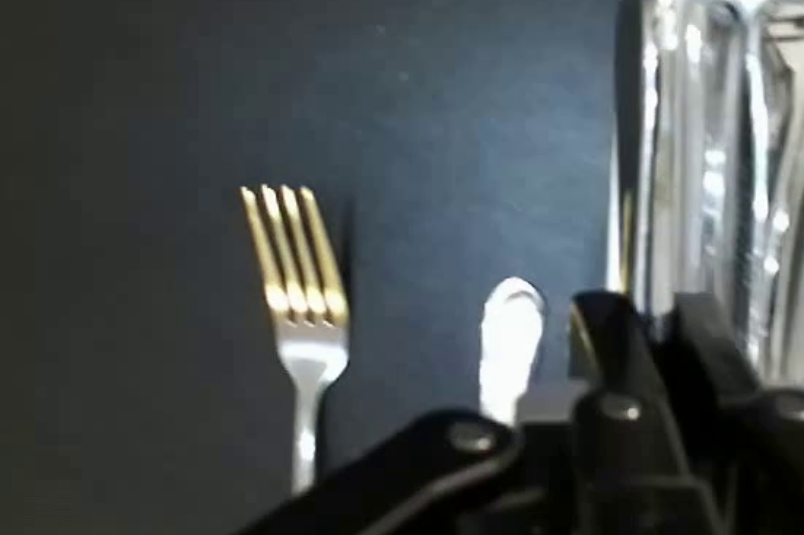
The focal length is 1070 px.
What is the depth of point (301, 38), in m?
0.34
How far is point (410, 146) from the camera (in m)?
0.33
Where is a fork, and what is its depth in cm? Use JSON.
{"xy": [310, 308], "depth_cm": 34.0}
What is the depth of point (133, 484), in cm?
36.7
